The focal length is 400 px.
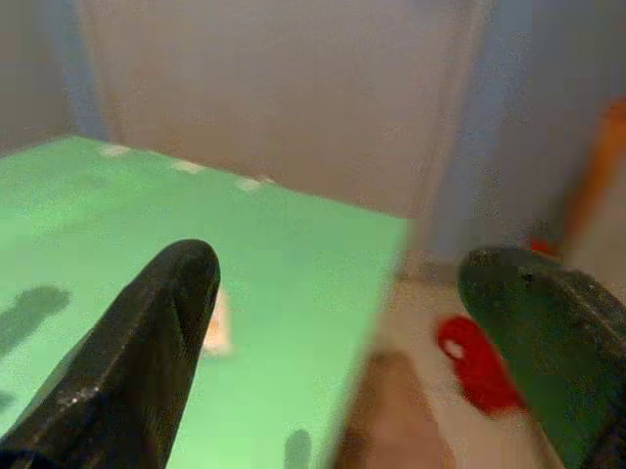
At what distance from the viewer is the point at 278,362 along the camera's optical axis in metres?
0.323

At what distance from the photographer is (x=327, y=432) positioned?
27.9cm

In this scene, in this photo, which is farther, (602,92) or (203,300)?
(602,92)

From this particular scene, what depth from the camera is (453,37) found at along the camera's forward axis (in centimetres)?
84.1

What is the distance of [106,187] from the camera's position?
0.545 m

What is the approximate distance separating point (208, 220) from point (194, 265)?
0.419 metres

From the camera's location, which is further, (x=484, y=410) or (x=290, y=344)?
(x=484, y=410)

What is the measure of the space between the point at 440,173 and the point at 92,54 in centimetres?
91.3

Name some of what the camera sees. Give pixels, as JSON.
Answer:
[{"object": "floor", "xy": [416, 328]}]

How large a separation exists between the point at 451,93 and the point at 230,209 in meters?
0.629

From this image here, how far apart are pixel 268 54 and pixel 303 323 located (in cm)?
74.5

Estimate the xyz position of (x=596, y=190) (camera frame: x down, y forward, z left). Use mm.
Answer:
(-86, 794, -575)

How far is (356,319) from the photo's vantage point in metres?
0.371

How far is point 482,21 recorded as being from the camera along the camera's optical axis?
817 millimetres

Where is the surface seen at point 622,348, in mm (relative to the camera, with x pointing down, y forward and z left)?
(17, 59, -47)

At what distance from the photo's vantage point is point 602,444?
6.4cm

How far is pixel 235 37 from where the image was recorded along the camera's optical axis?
35.61 inches

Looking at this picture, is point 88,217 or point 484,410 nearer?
point 88,217
